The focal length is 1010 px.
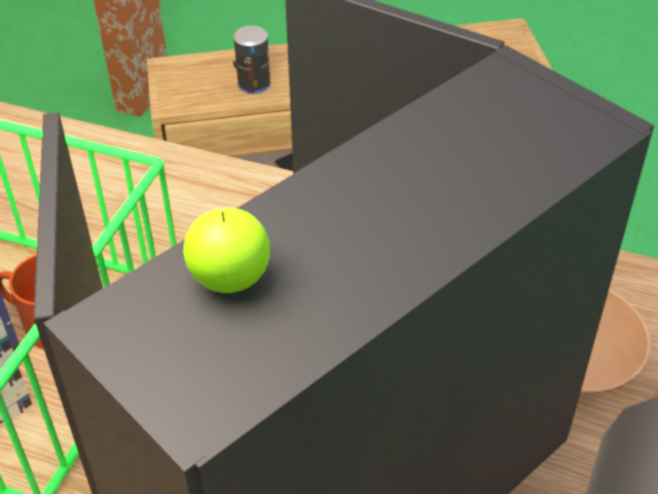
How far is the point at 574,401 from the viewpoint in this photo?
1.105 meters

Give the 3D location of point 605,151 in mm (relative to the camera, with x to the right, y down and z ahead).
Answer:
(225, -78, 828)

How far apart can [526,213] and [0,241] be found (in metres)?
0.873

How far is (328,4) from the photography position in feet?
3.310

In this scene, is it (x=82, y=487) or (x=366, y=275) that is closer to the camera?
(x=366, y=275)

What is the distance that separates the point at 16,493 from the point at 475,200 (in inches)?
25.02

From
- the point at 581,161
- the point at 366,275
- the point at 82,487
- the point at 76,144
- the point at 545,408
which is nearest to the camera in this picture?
the point at 366,275

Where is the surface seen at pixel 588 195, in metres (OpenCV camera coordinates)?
(0.210, -0.042, 0.822)

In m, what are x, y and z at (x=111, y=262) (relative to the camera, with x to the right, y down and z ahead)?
(-0.290, 0.021, 1.354)

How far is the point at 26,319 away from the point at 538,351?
25.07 inches

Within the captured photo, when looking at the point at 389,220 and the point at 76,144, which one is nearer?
the point at 389,220

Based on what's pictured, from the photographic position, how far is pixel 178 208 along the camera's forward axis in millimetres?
1448

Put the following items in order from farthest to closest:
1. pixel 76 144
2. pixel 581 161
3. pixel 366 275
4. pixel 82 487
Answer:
1. pixel 76 144
2. pixel 82 487
3. pixel 581 161
4. pixel 366 275

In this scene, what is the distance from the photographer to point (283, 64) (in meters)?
2.090

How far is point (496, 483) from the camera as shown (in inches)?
41.91

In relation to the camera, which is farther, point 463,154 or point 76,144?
point 76,144

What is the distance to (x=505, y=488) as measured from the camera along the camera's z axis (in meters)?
1.098

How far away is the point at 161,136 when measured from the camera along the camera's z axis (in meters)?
2.000

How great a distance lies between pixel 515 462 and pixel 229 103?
1.127m

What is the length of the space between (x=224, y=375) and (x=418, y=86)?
44.9 cm

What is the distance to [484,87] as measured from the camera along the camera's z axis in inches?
35.04

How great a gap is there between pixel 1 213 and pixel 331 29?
65.1 cm

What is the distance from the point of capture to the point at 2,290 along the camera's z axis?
128.4 cm
